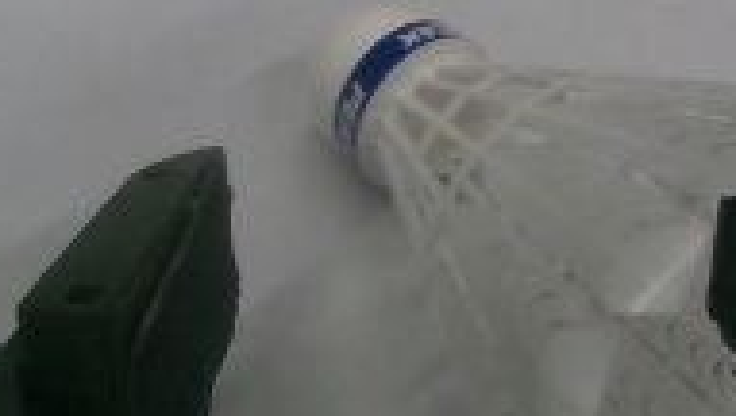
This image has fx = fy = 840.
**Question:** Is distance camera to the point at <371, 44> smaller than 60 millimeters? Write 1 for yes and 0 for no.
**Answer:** 0

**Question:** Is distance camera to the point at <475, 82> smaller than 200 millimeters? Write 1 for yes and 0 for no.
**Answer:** 1

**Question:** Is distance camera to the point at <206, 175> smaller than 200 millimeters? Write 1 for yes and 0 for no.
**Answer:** 1

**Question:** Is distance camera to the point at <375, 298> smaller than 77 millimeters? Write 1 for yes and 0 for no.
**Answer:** 0

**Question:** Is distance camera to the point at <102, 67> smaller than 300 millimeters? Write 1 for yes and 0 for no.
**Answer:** 1

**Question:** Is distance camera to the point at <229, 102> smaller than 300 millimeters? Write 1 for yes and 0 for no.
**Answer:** 1

